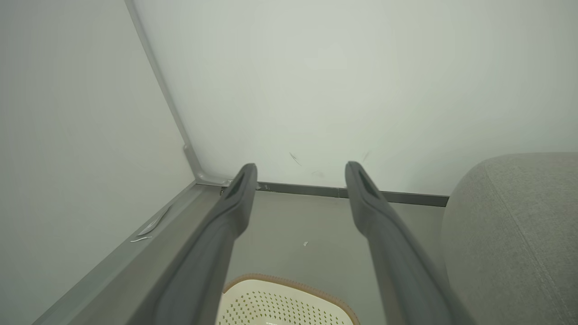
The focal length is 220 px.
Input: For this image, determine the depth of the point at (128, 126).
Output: 73.9 cm
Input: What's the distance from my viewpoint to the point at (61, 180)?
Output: 57.8 cm
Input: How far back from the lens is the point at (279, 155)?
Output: 85.2 cm
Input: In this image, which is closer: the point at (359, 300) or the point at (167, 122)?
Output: the point at (359, 300)
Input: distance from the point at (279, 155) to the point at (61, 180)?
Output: 64.1 cm
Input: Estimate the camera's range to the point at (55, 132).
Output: 56.3 cm
